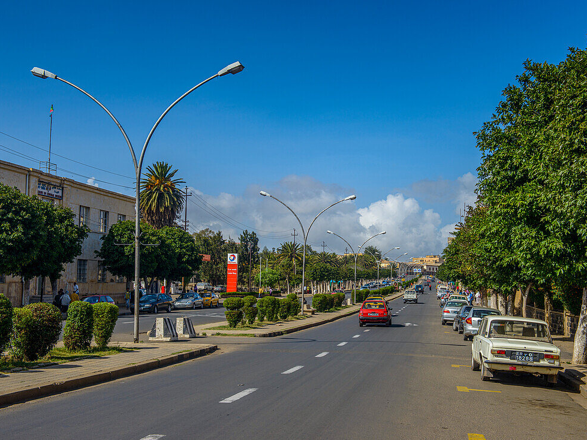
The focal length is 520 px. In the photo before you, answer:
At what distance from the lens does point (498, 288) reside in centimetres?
2745

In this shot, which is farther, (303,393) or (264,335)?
(264,335)

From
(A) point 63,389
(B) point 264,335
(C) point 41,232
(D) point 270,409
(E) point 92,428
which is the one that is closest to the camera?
(E) point 92,428

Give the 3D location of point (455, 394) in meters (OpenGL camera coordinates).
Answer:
(3.19, -3.43, -10.12)

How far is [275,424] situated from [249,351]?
33.7 feet

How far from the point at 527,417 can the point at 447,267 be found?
1519 inches

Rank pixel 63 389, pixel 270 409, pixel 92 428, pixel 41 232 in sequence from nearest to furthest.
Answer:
pixel 92 428 < pixel 270 409 < pixel 63 389 < pixel 41 232

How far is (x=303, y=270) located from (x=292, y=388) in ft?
86.9

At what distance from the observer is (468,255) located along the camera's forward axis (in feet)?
109

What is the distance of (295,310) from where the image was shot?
3422 cm

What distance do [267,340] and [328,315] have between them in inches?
759

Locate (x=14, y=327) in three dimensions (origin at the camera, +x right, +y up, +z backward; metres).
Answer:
(-6.41, -2.46, -12.00)

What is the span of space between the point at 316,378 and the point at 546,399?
4.70 m

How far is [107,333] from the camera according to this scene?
49.4 feet

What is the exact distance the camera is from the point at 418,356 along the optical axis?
54.5 feet

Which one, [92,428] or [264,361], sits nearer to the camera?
[92,428]

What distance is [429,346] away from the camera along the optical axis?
66.7 ft

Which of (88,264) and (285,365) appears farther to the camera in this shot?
(88,264)

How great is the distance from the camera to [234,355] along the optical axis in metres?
16.2

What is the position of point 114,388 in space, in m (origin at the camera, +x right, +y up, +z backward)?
(-3.51, -3.30, -10.18)

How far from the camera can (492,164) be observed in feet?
48.9

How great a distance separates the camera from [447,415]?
8162mm

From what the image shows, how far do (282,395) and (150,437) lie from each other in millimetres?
3430
